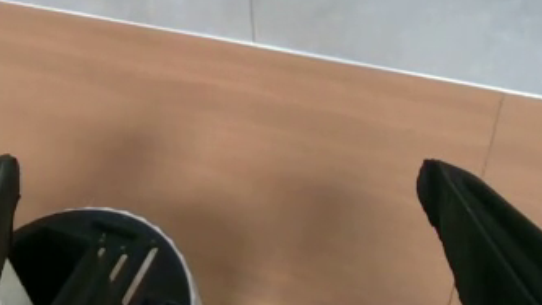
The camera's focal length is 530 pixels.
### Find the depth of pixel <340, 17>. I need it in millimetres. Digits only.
661

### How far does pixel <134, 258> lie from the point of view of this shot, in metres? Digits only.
0.302

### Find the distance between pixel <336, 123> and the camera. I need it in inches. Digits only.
26.3

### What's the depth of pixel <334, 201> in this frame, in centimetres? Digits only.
58.4

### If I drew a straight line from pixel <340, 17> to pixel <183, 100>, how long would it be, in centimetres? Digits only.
22.6

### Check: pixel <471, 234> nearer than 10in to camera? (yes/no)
yes

